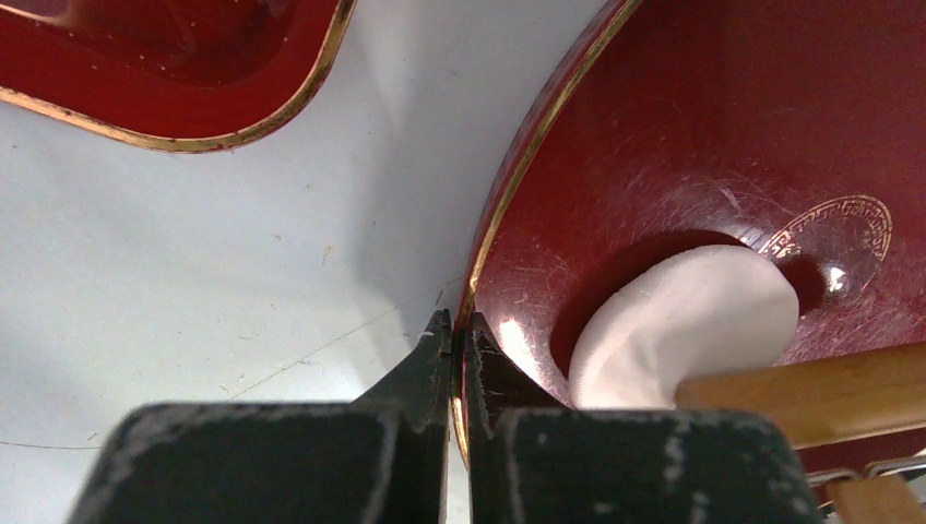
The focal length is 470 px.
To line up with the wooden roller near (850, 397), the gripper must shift right.
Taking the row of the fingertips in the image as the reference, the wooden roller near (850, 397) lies below it.
